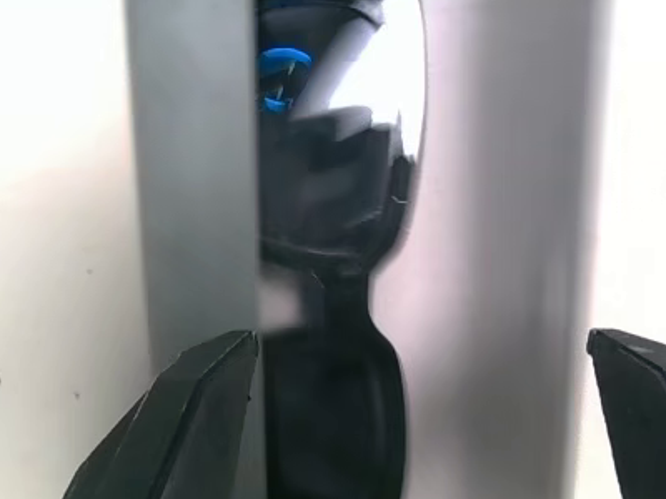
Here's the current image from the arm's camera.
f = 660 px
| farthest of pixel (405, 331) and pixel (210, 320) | pixel (405, 331) |
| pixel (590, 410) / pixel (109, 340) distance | 15.8 cm |
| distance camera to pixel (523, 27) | 15.1 cm |
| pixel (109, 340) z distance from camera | 14.9 cm |
